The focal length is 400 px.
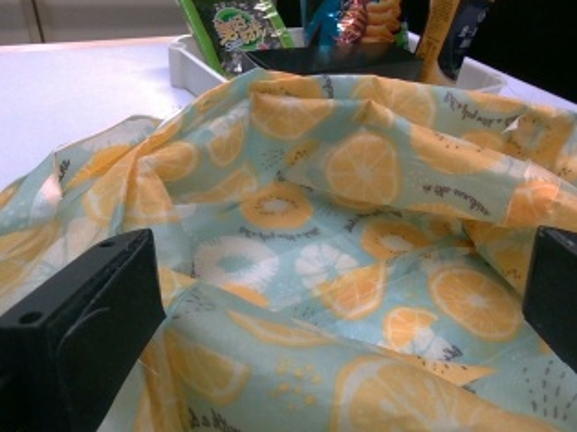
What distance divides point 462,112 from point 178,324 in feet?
0.653

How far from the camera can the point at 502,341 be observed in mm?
198

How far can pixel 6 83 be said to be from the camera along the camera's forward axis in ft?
1.074

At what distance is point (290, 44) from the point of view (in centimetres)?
40.6

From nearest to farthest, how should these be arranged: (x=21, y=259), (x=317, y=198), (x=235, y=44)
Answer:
(x=21, y=259)
(x=317, y=198)
(x=235, y=44)

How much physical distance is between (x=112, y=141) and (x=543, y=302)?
0.157m

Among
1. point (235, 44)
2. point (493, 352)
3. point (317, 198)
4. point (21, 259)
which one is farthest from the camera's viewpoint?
point (235, 44)

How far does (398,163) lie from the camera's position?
217mm

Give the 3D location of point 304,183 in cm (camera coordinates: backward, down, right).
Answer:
(-23.9, -1.9, 1.0)

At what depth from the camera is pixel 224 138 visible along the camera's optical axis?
0.184 m

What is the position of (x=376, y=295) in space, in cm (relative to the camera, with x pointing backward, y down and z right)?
(-21.2, 4.3, 4.7)

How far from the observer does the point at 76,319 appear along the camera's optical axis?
0.208ft

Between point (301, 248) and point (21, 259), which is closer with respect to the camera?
point (21, 259)

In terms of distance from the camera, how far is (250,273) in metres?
0.214

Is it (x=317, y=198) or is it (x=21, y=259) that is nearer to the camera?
(x=21, y=259)

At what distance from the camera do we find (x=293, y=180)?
0.237m

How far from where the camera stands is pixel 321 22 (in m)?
0.417

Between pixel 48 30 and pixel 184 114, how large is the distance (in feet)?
4.520

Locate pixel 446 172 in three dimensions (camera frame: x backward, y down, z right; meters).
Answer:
(-0.205, -0.023, 0.082)

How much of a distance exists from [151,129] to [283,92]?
7.3cm

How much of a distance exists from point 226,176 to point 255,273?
0.177ft

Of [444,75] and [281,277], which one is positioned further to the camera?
[444,75]

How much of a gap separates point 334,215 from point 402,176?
5.3cm
